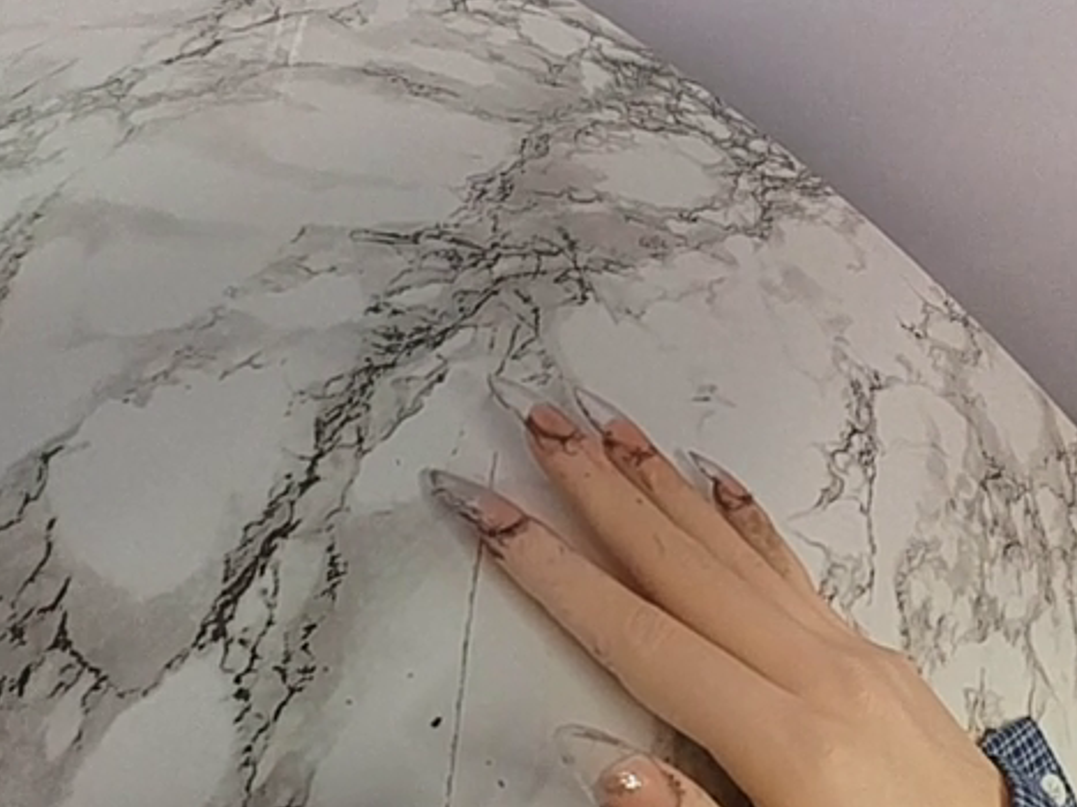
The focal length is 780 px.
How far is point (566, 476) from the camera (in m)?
0.173
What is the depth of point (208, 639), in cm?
13.0
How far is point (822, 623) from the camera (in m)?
0.178
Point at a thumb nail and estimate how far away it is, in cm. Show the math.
Position in the image: (639, 796)
Edge pixels: (593, 798), (649, 756)
Span in pixels = sqrt((649 - 593)**2 + (798 - 756)**2) = 70 px
Actual span ~ 1.2 cm
Distance from the camera = focal length * actual span / span in pixels = 780 * 1.2 / 70 = 13.4 cm
